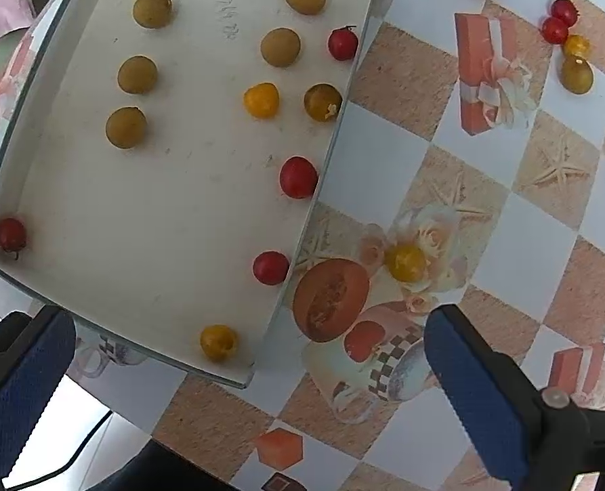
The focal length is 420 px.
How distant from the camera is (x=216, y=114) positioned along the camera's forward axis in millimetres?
252

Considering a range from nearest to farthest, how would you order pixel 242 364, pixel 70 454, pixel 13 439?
1. pixel 13 439
2. pixel 242 364
3. pixel 70 454

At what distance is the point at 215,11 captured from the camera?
0.826 ft

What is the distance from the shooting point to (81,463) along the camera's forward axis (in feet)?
2.627

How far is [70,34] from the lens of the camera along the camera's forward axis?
0.802 ft

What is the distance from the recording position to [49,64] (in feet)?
0.774

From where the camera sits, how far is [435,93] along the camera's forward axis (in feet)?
0.835

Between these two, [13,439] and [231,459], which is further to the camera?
[231,459]

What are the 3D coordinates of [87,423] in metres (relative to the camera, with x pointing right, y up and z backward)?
(-0.469, -0.425, -0.800)

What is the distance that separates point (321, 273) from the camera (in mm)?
256

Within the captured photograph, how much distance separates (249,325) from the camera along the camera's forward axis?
0.253 meters

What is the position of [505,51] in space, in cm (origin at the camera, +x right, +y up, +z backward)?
(15.3, 13.4, -25.3)

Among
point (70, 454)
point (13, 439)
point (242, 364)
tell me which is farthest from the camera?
point (70, 454)

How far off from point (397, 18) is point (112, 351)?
30.4 cm

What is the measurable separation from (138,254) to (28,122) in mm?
127

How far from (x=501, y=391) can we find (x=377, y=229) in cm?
18.2

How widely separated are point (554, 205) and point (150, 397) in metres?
0.303

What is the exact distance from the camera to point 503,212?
0.252 meters

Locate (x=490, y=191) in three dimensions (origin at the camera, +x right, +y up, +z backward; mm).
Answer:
(125, 31, -253)

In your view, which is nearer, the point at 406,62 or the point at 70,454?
the point at 406,62

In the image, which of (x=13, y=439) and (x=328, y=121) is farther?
(x=328, y=121)

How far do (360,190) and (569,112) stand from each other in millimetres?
174

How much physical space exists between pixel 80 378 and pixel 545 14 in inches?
17.67
